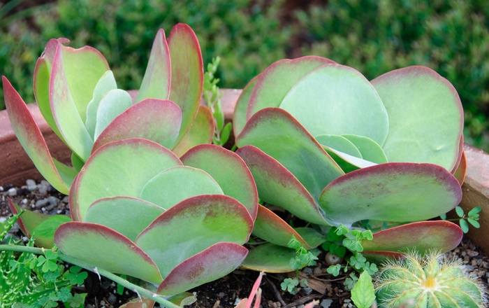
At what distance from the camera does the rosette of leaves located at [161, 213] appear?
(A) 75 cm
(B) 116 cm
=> (A)
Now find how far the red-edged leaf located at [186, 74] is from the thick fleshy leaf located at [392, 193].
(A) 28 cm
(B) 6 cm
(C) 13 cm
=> (A)
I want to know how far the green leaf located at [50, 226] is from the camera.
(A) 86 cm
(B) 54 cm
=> (A)
